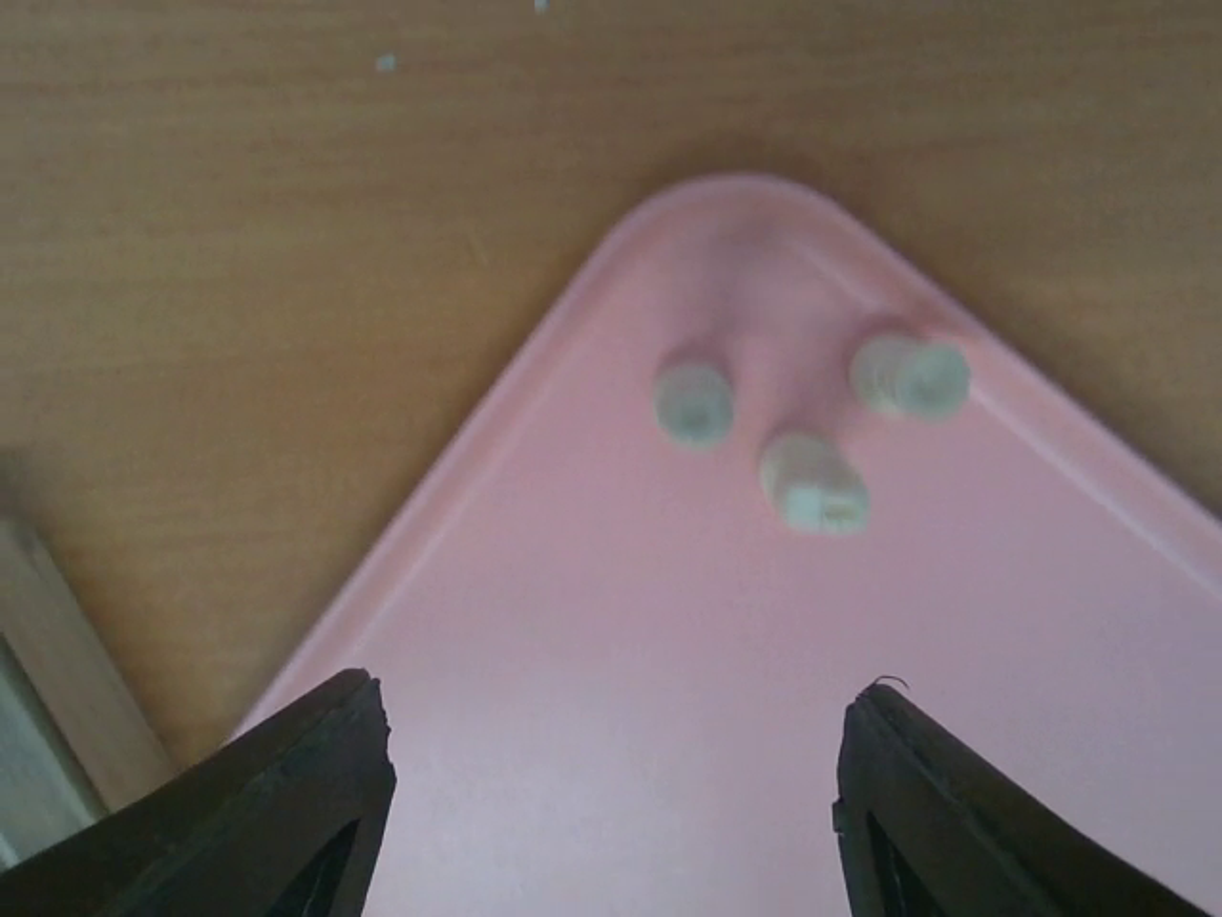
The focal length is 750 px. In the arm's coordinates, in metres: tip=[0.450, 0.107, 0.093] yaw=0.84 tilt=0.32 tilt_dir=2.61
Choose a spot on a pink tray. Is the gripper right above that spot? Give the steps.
Pink tray: at (621, 663)
Going straight down, the gripper lands at: (644, 560)
Error right in the picture ~ -0.006 m
Error up in the picture ~ -0.025 m
Picture right, in the arm's axes = (cos(yaw), sin(yaw)) = (cos(0.84), sin(0.84)) = (0.667, 0.745)
Picture up, in the arm's axes = (-sin(yaw), cos(yaw)) = (-0.745, 0.667)
Move = error right * picture right + error up * picture up = -0.006 * (0.667, 0.745) + (-0.025) * (-0.745, 0.667) = (0.015, -0.021) m
New position = tip + move = (0.450, 0.107) + (0.015, -0.021) = (0.465, 0.086) m
Distance to move = sqrt(0.015**2 + (-0.021)**2) = 0.026 m
Lined up (within 0.02 m)? 0.026 >= 0.02, so no
